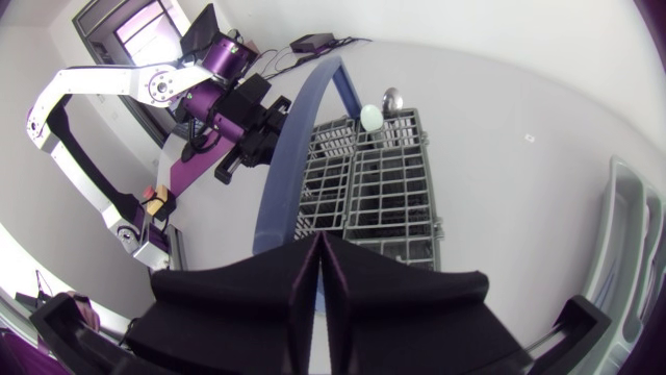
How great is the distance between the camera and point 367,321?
0.039 metres

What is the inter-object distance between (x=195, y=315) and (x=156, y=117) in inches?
180.15

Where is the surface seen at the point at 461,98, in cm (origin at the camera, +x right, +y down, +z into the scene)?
(28.6, -16.0, 41.2)

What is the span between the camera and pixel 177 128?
41.14 inches

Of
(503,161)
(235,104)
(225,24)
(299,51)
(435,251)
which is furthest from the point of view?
(225,24)

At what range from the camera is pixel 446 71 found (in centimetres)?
49.9

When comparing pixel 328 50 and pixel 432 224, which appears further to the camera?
pixel 328 50

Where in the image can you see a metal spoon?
[394, 99]

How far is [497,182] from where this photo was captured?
27.1 cm

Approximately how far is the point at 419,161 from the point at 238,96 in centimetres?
19.9

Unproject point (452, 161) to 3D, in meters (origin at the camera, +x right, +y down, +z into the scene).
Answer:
(0.199, -0.021, 0.329)

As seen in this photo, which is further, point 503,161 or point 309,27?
point 309,27

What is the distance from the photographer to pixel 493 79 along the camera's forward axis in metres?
0.411

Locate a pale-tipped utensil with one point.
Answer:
[372, 117]

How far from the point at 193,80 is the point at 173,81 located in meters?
0.027

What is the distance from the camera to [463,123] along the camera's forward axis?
36.9 cm

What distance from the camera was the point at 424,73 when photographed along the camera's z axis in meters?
0.526

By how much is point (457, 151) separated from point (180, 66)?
0.419 metres

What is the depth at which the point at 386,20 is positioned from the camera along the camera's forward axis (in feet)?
2.267
